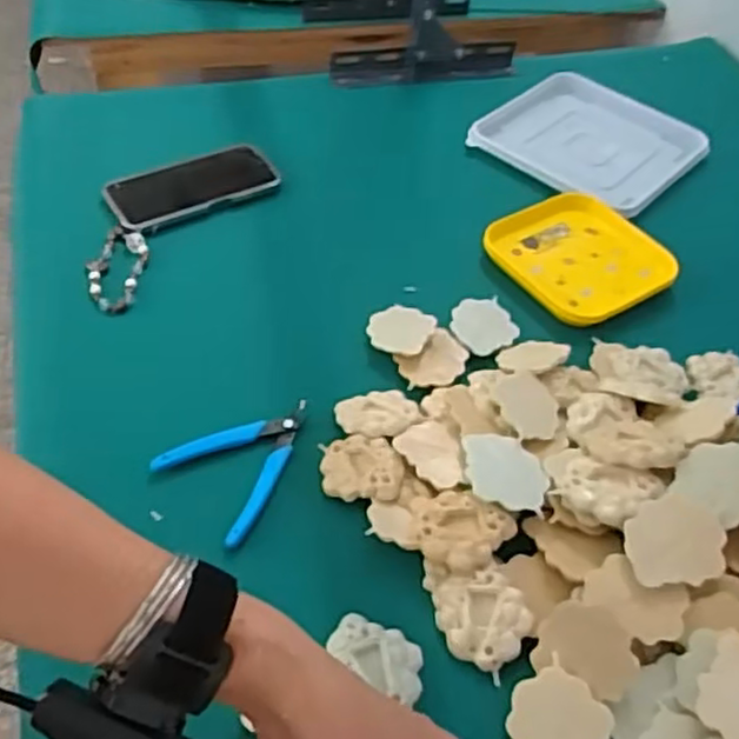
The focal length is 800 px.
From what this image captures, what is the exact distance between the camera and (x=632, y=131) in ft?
3.035

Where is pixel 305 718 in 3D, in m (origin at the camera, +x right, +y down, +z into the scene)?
(-0.026, 0.138, 0.324)

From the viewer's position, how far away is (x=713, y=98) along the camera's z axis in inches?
40.15

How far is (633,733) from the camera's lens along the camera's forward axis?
0.481 m

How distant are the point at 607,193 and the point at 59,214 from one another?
563mm

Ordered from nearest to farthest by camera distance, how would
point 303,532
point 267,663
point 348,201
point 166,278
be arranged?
point 267,663 → point 303,532 → point 166,278 → point 348,201

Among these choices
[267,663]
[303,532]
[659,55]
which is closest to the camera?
[267,663]

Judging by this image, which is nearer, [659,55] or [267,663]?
[267,663]

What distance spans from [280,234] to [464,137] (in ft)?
0.831

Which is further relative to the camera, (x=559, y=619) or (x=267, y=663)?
(x=559, y=619)

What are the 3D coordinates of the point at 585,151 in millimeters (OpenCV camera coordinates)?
(242, -245, 900)

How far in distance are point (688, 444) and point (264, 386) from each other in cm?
31.7

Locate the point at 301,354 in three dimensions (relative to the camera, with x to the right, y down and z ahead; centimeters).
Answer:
(-5.7, -1.3, 67.1)

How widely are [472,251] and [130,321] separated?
0.326 m

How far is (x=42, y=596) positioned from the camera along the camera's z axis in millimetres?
321

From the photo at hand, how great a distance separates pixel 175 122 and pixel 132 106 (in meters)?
0.070

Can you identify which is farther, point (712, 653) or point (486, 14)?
point (486, 14)

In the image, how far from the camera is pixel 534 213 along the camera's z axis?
806mm

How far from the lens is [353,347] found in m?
0.680

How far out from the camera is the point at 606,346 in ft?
2.281

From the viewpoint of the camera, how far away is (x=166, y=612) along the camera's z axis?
327mm

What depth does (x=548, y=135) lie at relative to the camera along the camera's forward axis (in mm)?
906

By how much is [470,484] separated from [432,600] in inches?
3.22
